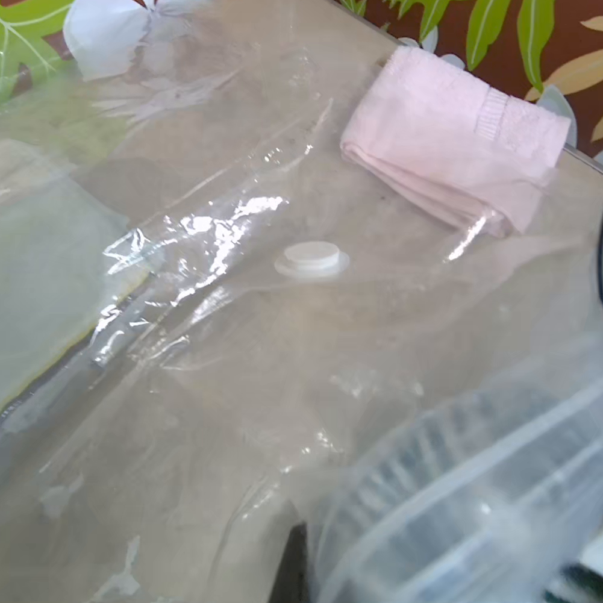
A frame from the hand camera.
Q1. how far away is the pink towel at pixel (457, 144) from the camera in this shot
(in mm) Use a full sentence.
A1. Seen from the camera, the pink towel at pixel (457, 144) lies at a depth of 392 millimetres.

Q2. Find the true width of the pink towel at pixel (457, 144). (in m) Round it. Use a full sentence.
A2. The real width of the pink towel at pixel (457, 144) is roughly 0.19 metres.

